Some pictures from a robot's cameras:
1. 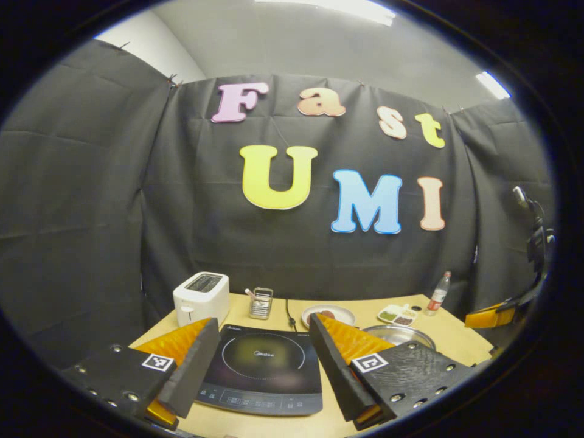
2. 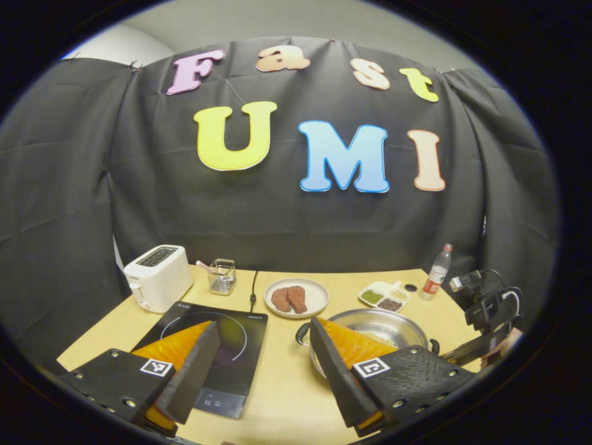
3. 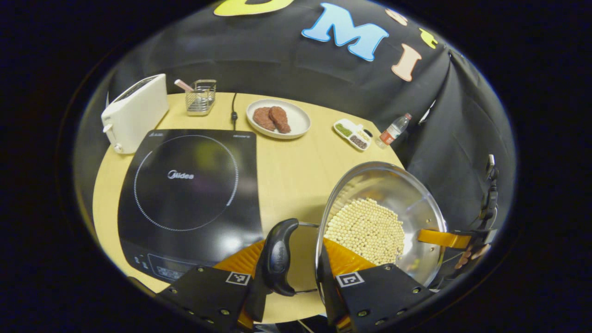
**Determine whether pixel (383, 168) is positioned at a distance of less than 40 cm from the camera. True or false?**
true

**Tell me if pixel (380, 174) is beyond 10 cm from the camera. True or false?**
true

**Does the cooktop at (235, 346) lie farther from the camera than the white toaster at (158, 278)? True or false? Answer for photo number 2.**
false

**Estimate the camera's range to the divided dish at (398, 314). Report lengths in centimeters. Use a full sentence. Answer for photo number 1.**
Looking through the camera, the divided dish at (398, 314) is about 66.2 cm away.

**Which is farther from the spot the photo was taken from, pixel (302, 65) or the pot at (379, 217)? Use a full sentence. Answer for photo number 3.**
Of pixel (302, 65) and the pot at (379, 217), the one farther from the camera is pixel (302, 65).

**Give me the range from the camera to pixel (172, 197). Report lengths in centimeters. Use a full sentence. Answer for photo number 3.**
From where the picture was taken, pixel (172, 197) is about 17.4 cm away.

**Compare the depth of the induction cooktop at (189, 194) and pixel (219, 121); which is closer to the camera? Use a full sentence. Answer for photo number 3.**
Checking the induction cooktop at (189, 194) against pixel (219, 121), the one with less depth is the induction cooktop at (189, 194).

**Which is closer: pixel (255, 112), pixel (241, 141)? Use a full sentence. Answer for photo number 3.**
Of pixel (255, 112) and pixel (241, 141), nearest the camera position is pixel (241, 141).

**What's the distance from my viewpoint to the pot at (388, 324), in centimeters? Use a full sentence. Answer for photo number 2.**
In camera coordinates, the pot at (388, 324) has a depth of 42.3 cm.

